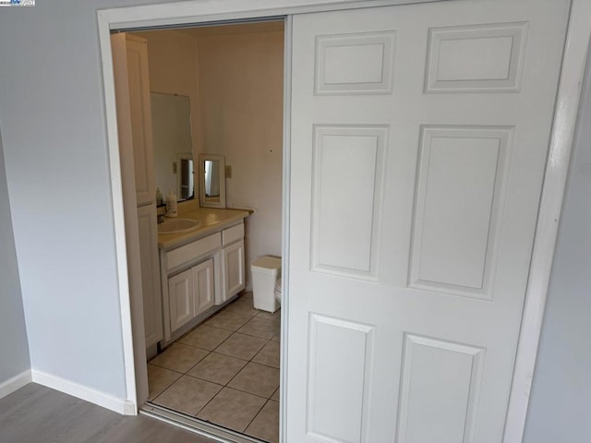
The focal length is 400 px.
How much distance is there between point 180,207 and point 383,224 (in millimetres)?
2435

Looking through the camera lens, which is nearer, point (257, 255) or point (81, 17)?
point (81, 17)

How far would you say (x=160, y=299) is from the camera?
2676mm

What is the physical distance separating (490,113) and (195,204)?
289 centimetres

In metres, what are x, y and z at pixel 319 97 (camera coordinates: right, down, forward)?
(0.09, -0.47, 1.51)

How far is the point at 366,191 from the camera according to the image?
1.51 meters

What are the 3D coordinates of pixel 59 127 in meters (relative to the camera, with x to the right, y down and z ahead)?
(-1.20, -0.48, 2.04)

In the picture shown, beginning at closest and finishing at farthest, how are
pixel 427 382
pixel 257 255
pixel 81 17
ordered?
pixel 427 382 < pixel 81 17 < pixel 257 255

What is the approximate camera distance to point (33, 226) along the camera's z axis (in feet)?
7.38

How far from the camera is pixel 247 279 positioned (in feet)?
12.7

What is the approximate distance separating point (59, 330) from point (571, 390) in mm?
2502

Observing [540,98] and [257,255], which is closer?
[540,98]

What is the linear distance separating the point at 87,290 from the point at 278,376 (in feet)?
4.12

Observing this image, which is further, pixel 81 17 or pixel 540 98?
pixel 81 17

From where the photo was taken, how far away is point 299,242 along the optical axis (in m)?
1.66

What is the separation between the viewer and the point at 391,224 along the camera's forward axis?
4.90 ft

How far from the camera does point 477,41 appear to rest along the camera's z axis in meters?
1.28

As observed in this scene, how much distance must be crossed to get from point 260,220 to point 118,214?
182 centimetres

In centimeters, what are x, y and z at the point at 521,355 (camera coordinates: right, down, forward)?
(78, 47, 139)

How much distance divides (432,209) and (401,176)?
0.53ft

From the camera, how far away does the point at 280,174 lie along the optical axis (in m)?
3.61

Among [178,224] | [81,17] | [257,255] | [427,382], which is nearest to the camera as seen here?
[427,382]

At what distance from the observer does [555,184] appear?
1.27 meters
